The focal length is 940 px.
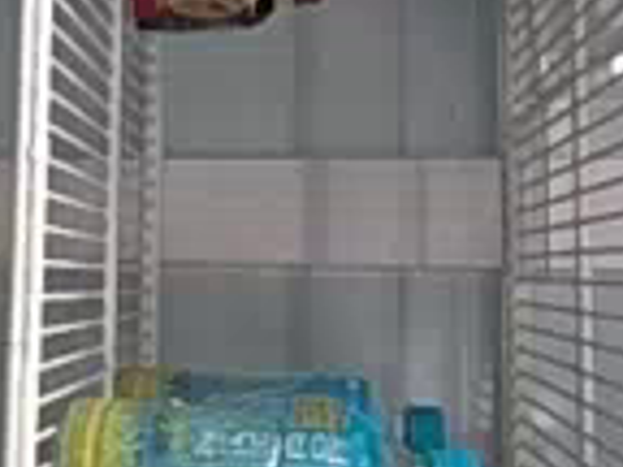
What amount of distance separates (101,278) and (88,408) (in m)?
0.121

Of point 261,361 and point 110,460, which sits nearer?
point 110,460

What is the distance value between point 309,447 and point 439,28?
0.426 metres

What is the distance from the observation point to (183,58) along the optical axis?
0.780m

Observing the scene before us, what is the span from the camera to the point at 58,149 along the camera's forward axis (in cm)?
48.3

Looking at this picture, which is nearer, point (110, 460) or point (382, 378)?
point (110, 460)

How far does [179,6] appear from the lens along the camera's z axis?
61.2 cm

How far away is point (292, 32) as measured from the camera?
30.86 inches

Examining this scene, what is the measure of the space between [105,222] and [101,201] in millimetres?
15

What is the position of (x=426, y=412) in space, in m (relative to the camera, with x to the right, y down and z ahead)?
(0.066, 0.110, 0.610)

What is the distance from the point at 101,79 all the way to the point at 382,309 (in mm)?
318

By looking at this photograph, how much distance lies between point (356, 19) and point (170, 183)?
0.665 ft

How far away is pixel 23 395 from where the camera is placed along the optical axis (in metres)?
0.414

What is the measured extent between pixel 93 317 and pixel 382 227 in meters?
0.269

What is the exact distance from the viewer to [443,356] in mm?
771

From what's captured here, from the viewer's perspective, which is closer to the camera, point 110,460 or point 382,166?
point 110,460

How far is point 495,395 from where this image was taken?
2.517 ft

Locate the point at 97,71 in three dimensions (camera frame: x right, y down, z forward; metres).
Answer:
(-0.128, -0.097, 0.547)

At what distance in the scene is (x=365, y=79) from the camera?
2.564 feet

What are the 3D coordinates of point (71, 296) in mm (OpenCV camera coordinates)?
(-134, 36, 512)

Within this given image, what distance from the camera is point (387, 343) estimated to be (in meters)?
0.772
